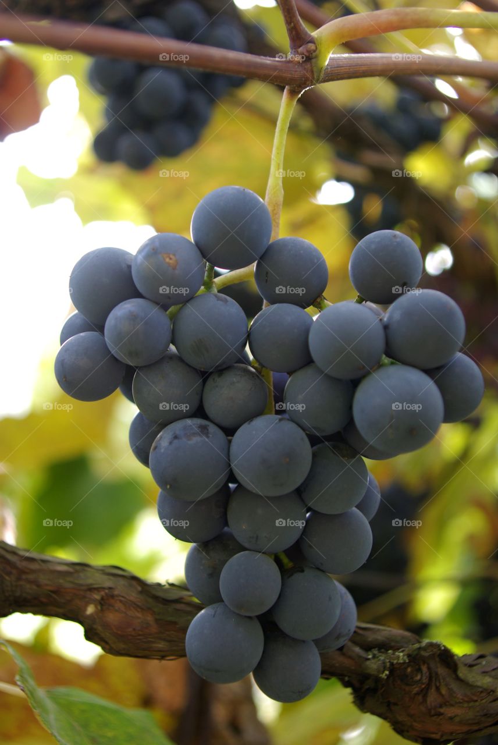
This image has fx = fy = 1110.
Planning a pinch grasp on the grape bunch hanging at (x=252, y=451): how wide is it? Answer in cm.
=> 8.6 cm
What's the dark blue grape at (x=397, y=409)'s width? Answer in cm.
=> 1.8 cm
